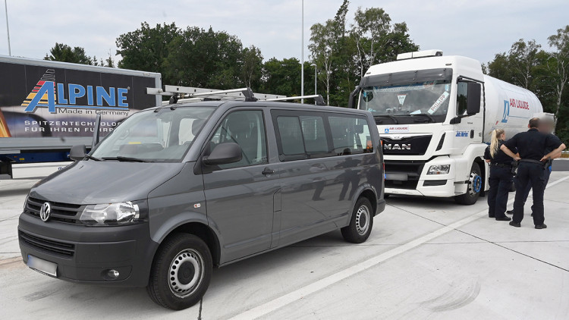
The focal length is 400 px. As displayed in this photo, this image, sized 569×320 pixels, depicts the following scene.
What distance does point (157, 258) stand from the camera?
3492 millimetres

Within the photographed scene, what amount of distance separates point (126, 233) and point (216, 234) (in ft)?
2.98

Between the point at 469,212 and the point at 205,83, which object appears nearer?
the point at 469,212

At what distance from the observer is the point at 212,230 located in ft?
12.7

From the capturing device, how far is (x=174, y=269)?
3.61 m

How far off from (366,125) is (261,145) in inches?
98.7

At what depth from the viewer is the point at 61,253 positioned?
3.38 meters

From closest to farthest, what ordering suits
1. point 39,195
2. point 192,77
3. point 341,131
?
point 39,195 → point 341,131 → point 192,77

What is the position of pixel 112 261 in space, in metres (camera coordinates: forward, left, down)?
(3.26, 1.39, 0.83)

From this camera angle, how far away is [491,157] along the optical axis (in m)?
7.87

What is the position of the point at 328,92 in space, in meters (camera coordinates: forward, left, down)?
(49.28, -5.34, -8.22)

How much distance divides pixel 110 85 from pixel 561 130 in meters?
53.1

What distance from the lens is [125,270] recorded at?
3.31m

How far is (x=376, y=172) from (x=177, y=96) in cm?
317

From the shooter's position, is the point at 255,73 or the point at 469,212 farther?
the point at 255,73

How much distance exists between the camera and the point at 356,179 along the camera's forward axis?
5762 millimetres

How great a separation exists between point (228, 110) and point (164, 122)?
2.42ft

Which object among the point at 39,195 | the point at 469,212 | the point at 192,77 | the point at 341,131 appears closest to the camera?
the point at 39,195

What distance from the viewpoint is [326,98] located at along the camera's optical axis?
49500 mm

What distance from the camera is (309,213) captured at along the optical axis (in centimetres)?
499

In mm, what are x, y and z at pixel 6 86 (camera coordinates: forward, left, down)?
(10414, 7190, -1913)

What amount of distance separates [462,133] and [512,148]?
5.44 feet

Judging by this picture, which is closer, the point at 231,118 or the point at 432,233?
the point at 231,118
